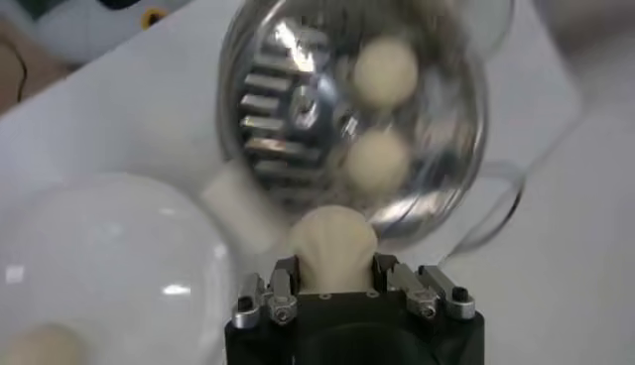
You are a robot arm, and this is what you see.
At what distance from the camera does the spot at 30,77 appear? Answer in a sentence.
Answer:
That's 36.5 inches.
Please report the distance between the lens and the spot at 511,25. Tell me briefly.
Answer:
Roughly 25.5 inches from the viewpoint.
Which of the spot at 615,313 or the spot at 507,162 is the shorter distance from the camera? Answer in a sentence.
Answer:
It's the spot at 507,162.
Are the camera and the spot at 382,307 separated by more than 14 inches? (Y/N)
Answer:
N.
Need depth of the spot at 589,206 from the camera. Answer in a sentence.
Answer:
The spot at 589,206 sits about 29.1 inches away.
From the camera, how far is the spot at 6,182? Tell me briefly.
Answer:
Looks like 16.1 inches.
